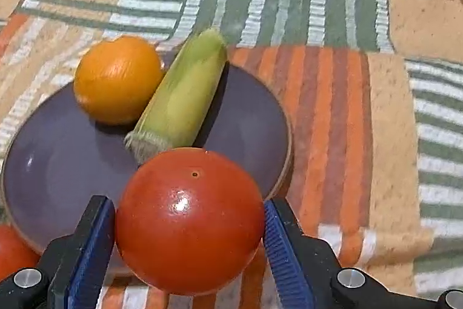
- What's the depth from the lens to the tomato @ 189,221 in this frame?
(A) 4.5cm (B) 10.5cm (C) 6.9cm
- B
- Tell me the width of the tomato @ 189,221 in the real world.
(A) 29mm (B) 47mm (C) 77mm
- B
